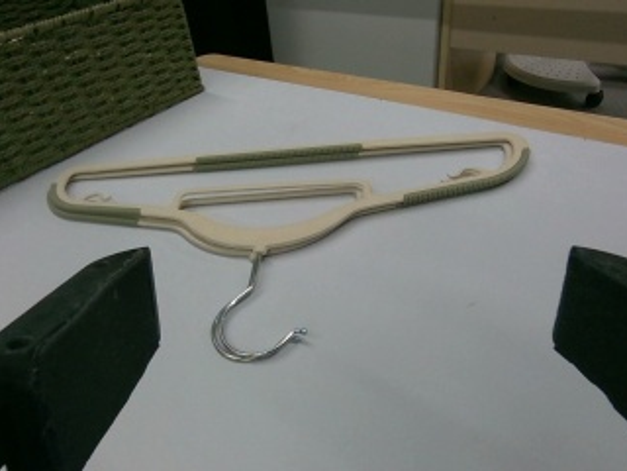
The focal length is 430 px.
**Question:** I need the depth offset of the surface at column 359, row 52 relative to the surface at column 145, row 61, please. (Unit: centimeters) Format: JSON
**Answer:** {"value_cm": 111.9}

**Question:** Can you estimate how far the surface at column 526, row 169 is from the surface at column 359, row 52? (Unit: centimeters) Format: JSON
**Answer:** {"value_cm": 140.4}

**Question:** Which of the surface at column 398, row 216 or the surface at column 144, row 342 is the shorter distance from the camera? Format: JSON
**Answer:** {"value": "surface at column 144, row 342"}

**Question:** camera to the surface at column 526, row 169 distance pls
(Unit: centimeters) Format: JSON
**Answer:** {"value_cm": 33.2}

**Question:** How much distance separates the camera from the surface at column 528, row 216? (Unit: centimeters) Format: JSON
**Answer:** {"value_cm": 29.1}

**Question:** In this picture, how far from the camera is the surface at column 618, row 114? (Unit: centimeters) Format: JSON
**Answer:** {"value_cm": 155.8}

